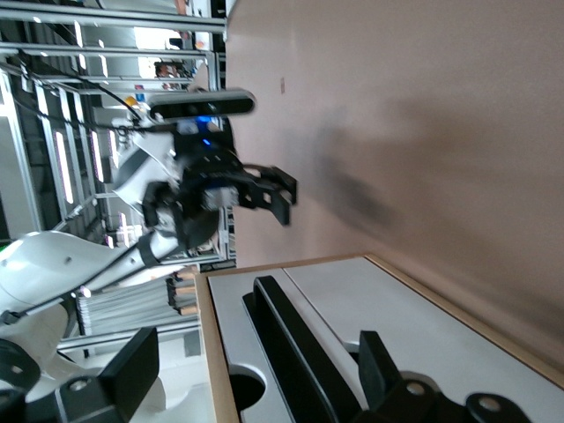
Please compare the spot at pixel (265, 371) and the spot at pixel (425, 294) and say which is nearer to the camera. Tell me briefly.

Should be the spot at pixel (265, 371).

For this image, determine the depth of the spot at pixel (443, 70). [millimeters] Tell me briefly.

Somewhere near 272 millimeters.

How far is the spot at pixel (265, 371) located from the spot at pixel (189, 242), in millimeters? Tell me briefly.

Around 216 millimeters, point to point.

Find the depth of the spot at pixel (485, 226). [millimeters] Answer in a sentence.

The camera is 249 millimeters from the spot at pixel (485, 226).

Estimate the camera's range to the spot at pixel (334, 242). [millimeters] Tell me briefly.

About 500 millimeters from the camera.

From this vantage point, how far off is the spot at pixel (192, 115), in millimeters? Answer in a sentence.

It's about 360 millimeters away.

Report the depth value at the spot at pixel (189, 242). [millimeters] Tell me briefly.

386 millimeters.

